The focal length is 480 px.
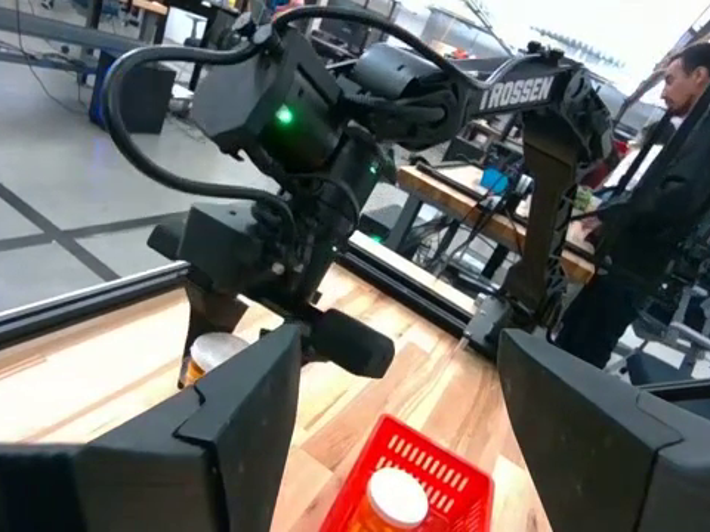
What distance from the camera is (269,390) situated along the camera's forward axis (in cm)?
8.0

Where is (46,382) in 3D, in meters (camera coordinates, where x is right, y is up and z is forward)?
(-0.252, -0.095, 0.391)

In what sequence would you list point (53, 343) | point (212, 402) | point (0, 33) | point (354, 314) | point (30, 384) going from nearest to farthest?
1. point (212, 402)
2. point (30, 384)
3. point (53, 343)
4. point (354, 314)
5. point (0, 33)

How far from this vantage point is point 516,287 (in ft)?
2.31

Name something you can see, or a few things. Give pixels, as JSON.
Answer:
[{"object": "table", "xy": [383, 386]}, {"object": "pill bottle", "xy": [215, 356]}]

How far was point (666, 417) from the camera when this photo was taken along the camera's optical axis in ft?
0.21

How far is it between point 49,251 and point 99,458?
2282 mm

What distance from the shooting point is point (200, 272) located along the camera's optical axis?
1.074ft

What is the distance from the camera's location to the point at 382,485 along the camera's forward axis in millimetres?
346

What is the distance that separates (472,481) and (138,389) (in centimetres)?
30.4

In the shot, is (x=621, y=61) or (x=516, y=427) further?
(x=621, y=61)

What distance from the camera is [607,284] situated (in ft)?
5.06

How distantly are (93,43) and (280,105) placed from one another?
152.43 inches

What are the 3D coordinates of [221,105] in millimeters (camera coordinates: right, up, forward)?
(-73, 88, 264)

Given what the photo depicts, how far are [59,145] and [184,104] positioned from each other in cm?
140.4

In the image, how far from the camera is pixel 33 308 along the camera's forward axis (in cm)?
43.3

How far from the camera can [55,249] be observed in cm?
199.8

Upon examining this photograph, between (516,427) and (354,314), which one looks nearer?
(516,427)
